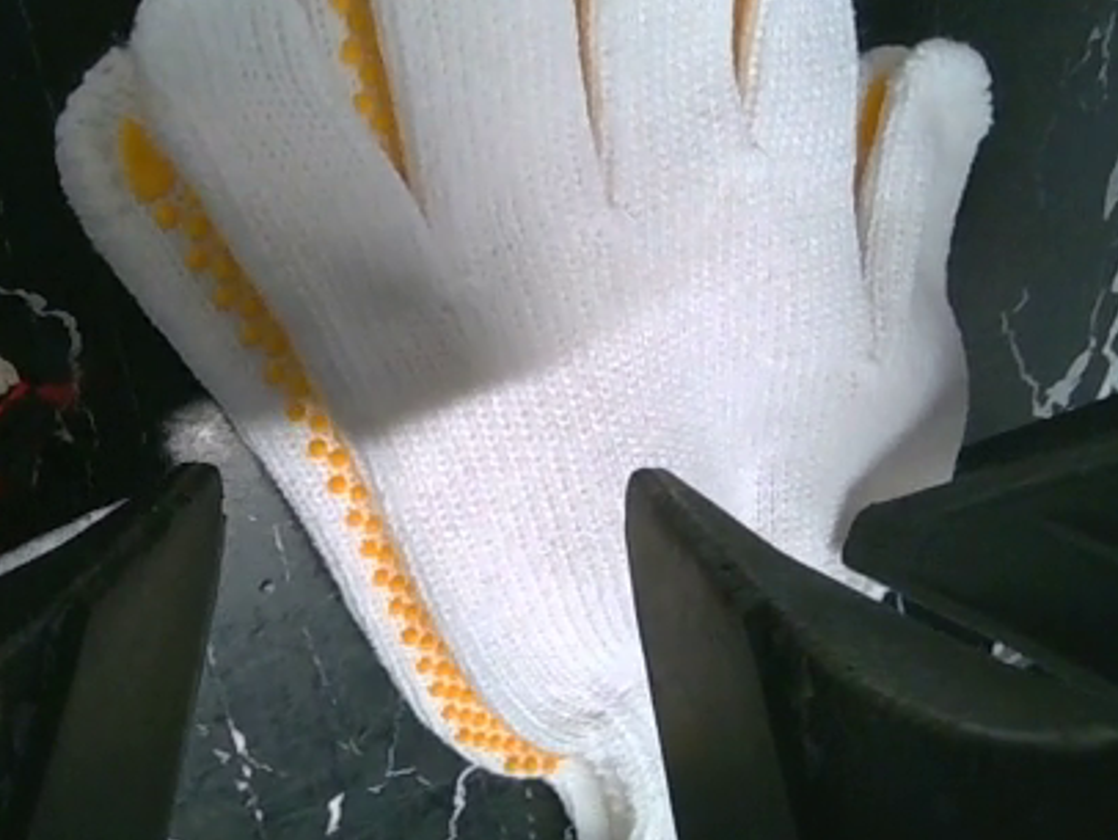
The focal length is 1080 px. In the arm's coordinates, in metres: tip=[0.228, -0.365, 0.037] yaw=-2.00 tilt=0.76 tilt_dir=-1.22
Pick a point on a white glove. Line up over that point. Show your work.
White glove: at (513, 235)
Spot straight below the gripper: (381, 460)
Offset right in the picture ≈ 0.021 m
Offset up in the picture ≈ 0.031 m
Picture right, in the arm's axes = (cos(yaw), sin(yaw)) = (cos(-2.00), sin(-2.00)) = (-0.416, -0.909)
Picture up, in the arm's axes = (-sin(yaw), cos(yaw)) = (0.909, -0.416)
Move = offset right × picture right + offset up × picture up = 0.021 × (-0.416, -0.909) + 0.031 × (0.909, -0.416) = (0.019, -0.032) m
Target = tip + move = (0.228, -0.365) + (0.019, -0.032) = (0.247, -0.397) m
Distance to move = √(0.019² + (-0.032)²) = 0.037 m
Lined up before the move (within 0.02 m)? 0.037 ≥ 0.02, so no
